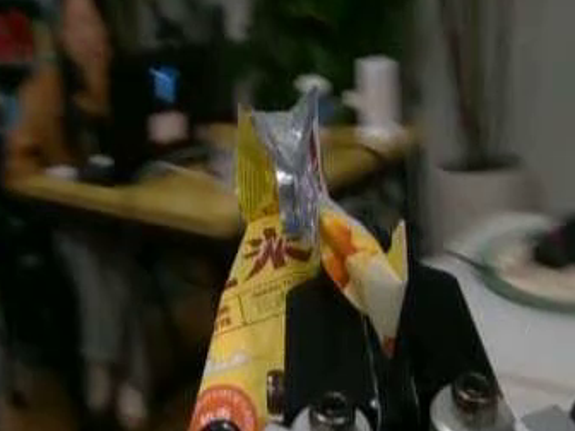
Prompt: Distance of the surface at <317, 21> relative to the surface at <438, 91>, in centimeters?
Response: 75 cm

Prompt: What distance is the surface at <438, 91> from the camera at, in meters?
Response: 2.83 m

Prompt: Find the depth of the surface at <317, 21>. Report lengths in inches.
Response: 97 in

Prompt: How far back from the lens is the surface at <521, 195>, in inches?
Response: 87 in

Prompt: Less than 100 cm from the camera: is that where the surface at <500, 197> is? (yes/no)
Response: no

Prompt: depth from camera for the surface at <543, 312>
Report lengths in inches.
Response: 22 in

